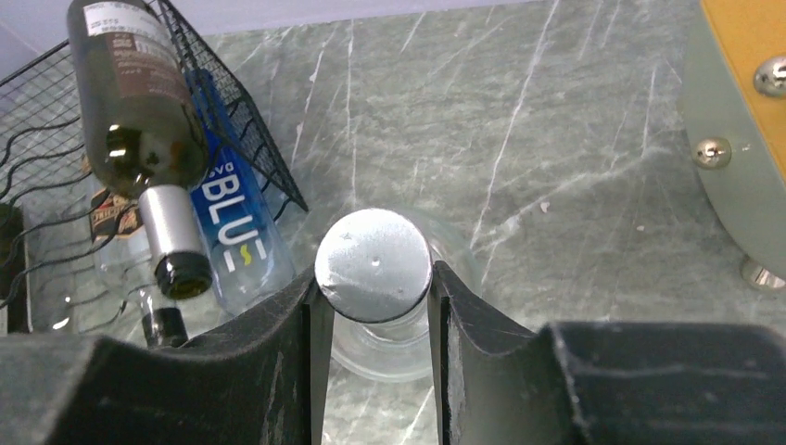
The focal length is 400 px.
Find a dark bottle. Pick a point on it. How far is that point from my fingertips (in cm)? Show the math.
Where the fingertips would meet: at (384, 271), depth ≈ 14.9 cm
Dark bottle: at (145, 144), depth ≈ 25.7 cm
Ahead = object depth − fingertip depth = 25.7 − 14.9 = 10.8 cm
Right of the fingertips ≈ -15.8 cm
Down from the fingertips ≈ -6.8 cm
Total distance = √(ahead² + right² + down²) = √(10.8² + (-15.8)² + (-6.8)²) = 20.3 cm
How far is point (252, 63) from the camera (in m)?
0.52
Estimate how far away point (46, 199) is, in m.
0.50
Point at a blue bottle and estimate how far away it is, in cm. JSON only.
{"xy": [244, 243], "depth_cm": 31.7}
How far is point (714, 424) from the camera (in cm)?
3.0
